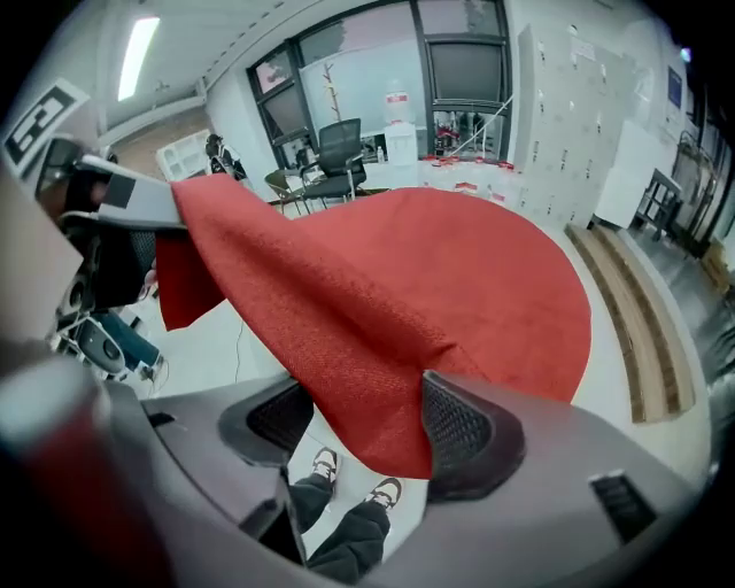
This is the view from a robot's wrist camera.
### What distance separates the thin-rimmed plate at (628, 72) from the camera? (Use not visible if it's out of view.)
not visible

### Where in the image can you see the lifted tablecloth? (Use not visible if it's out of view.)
(459, 265)

